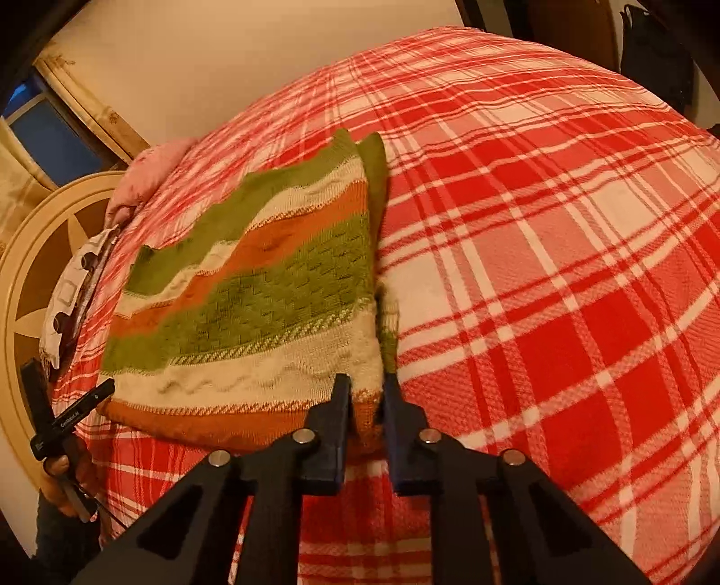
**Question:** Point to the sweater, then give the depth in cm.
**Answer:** (269, 288), 15.9cm

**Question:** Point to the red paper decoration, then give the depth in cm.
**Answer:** There isn't a red paper decoration in this view.

